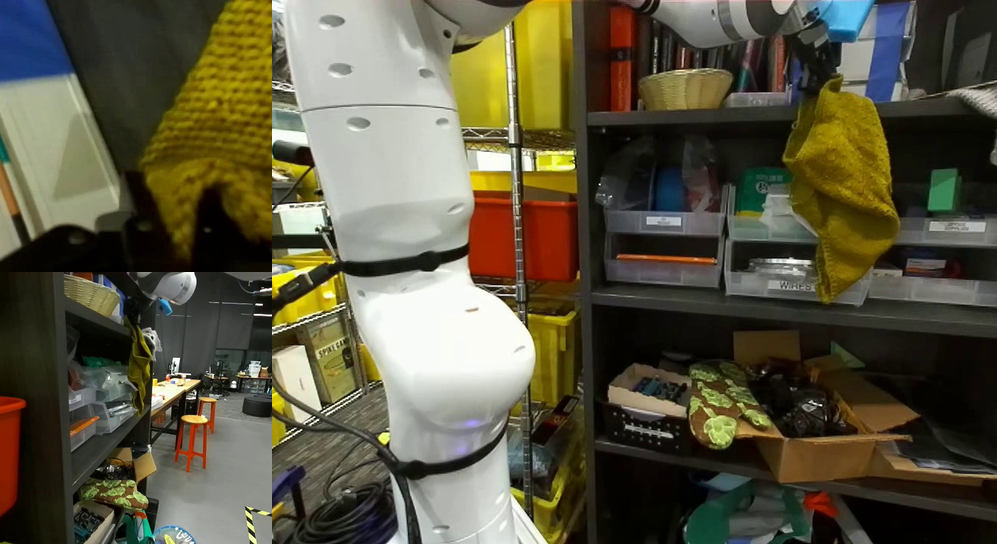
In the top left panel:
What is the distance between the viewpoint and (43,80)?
207mm

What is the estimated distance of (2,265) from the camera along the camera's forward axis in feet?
0.34

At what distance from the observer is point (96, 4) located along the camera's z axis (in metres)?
0.20

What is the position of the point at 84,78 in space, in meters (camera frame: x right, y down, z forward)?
(-0.023, -0.026, 0.215)

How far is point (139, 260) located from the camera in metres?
0.10

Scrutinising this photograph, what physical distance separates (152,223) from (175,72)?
68 mm

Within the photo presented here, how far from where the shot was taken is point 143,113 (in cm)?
19.5

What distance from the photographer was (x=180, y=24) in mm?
171

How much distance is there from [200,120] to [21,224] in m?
0.08

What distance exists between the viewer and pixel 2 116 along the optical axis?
0.19m

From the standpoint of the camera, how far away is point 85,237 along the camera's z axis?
118 millimetres

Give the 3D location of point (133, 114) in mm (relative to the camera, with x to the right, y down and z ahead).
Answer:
(-1, -9, 198)

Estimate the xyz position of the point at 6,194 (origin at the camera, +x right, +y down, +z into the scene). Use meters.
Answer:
(-0.050, 0.022, 0.177)

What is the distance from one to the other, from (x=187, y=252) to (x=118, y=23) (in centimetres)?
10.4

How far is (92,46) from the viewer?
0.678 feet
